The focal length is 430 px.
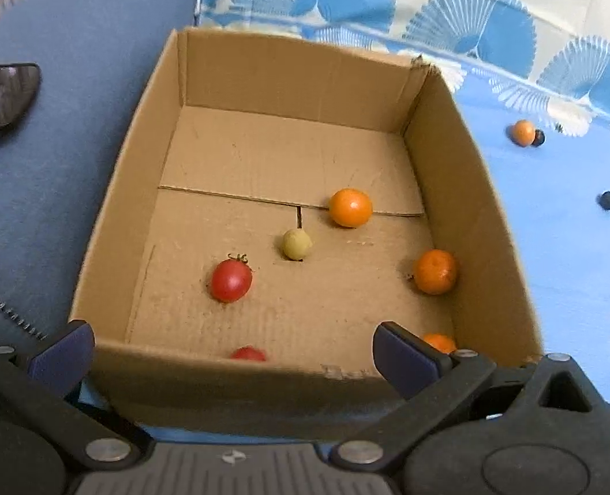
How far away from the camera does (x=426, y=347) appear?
11.6cm

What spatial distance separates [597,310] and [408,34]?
1.724 ft

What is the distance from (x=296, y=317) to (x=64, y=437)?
286 mm

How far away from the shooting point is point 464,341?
333mm

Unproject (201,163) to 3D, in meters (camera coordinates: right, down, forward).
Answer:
(-0.102, -0.084, 0.414)

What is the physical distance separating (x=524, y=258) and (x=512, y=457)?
465mm

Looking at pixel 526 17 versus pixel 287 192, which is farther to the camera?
pixel 526 17

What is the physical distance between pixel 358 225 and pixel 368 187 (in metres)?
0.062

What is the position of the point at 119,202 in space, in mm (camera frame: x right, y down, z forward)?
(-122, -29, 264)

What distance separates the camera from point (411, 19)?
2.106 feet

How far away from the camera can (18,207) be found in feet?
0.732

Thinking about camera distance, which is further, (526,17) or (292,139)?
(526,17)

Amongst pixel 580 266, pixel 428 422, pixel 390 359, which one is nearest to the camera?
pixel 428 422

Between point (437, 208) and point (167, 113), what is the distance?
0.281 meters

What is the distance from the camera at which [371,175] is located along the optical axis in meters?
0.454

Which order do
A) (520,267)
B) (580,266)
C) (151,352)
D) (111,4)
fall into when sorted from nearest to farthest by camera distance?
(151,352) → (520,267) → (111,4) → (580,266)

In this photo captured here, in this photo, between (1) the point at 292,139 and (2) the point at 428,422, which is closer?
(2) the point at 428,422

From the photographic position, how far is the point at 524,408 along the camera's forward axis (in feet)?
0.242

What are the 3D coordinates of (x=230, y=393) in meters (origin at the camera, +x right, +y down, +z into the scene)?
(-0.040, 0.082, 0.229)

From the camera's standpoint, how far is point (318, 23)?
2.156 ft

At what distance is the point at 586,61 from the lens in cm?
67.4

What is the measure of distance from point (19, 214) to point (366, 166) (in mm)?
347

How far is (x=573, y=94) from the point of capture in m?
0.724
